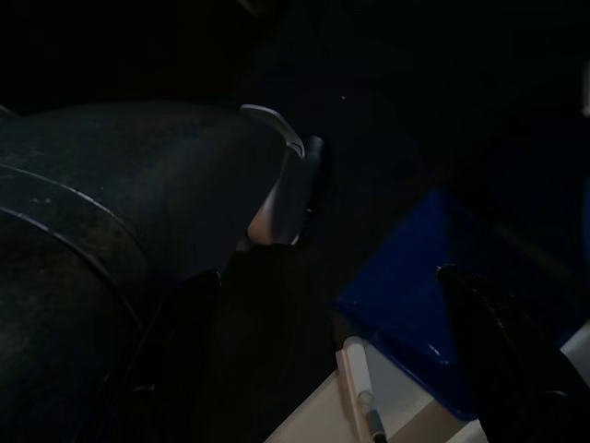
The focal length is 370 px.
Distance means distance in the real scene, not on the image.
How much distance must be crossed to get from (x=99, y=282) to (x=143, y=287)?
0.42 inches

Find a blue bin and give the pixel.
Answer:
[433, 323]

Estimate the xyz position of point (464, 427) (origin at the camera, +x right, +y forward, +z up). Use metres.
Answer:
(0.230, 0.507, -0.285)

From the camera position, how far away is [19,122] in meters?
0.114

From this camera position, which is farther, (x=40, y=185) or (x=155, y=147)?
(x=155, y=147)

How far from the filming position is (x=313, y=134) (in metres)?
0.588

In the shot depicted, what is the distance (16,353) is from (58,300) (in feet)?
0.039

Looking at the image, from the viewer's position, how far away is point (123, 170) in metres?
0.104

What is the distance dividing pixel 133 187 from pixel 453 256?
0.553 meters

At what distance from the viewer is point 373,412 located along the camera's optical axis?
0.461 m

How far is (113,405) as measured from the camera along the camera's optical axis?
0.063 m

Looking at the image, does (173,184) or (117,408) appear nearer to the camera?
(117,408)

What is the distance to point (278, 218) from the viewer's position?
0.944 feet

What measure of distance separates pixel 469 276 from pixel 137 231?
87 mm

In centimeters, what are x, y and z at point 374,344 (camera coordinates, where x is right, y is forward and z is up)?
(11.7, 54.9, -18.6)

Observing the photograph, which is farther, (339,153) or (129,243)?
(339,153)

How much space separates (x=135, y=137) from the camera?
0.117 meters

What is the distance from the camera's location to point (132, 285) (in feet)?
0.299
